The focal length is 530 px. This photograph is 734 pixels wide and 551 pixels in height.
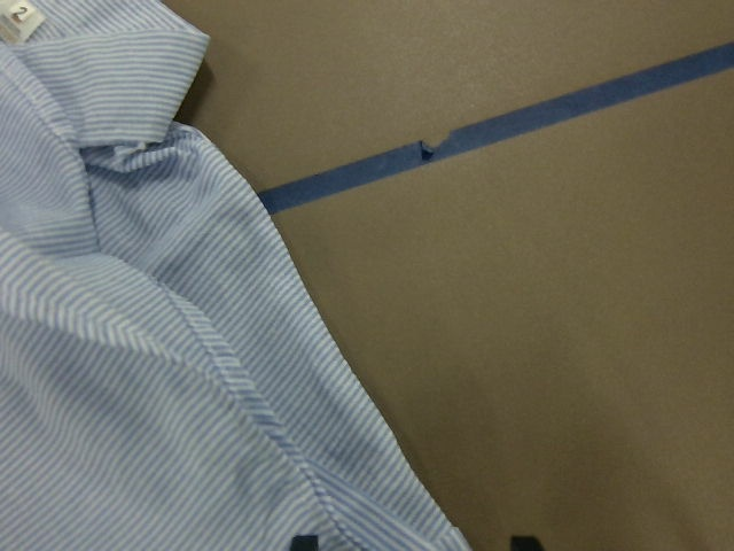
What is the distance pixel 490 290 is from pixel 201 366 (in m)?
0.097

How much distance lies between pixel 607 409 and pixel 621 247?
0.177 ft

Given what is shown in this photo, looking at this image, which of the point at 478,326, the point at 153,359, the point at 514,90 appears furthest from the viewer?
the point at 514,90

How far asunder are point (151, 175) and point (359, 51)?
9.4cm

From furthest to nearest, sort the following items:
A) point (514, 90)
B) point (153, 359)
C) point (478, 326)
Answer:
1. point (514, 90)
2. point (478, 326)
3. point (153, 359)

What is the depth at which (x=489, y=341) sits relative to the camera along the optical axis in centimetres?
17.6

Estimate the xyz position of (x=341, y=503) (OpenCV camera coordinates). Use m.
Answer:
(-0.008, 0.069, 0.159)

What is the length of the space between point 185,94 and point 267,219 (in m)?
0.067

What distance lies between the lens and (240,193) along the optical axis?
0.193 meters

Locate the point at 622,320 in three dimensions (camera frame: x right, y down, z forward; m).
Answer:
(0.083, 0.015, 0.174)

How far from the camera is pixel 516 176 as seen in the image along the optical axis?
19.0 centimetres

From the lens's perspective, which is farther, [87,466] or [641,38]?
[641,38]

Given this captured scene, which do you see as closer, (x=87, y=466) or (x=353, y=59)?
(x=87, y=466)

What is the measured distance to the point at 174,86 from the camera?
20.3cm

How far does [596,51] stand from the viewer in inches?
7.85

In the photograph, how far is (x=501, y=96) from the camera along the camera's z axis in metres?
0.198

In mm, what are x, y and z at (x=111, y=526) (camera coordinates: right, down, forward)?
(-79, 78, 163)

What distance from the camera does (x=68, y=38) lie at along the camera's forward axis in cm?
21.1

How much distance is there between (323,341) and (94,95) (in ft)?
0.429

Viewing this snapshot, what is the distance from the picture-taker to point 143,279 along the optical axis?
0.564ft

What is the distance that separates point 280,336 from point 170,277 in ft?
0.150

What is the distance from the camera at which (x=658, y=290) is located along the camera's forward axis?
0.175 meters

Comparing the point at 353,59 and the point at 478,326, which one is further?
the point at 353,59
